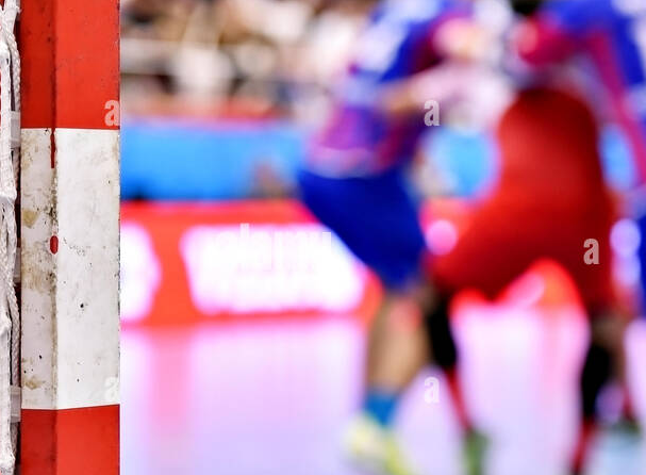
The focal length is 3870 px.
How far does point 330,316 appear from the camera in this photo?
27325mm

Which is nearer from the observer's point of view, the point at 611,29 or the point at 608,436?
the point at 611,29

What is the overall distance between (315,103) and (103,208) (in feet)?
76.3

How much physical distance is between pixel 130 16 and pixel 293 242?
3047mm

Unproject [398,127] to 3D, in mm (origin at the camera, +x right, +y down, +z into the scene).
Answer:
(277, -403, 14193)

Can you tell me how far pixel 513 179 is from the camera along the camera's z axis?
1386cm

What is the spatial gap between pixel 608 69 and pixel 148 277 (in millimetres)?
12250

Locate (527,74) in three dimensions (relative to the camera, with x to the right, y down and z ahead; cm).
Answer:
(73, -58, 1382)

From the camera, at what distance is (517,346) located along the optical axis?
81.5ft

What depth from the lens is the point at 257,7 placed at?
31.4 metres

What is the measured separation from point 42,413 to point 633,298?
14916 mm

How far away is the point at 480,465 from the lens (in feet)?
45.6

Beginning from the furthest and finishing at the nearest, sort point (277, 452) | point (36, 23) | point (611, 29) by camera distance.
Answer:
1. point (277, 452)
2. point (611, 29)
3. point (36, 23)

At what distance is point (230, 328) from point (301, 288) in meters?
1.60

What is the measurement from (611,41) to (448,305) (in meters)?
1.70

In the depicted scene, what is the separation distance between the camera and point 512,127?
46.0ft

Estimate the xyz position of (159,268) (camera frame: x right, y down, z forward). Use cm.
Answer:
(-106, 20, 2502)

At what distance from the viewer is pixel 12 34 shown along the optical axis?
6.22 m

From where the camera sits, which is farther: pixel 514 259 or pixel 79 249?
pixel 514 259

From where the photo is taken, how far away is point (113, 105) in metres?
6.27

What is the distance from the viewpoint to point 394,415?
569 inches

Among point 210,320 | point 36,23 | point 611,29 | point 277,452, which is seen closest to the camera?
point 36,23

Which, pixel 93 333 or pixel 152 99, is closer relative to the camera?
pixel 93 333
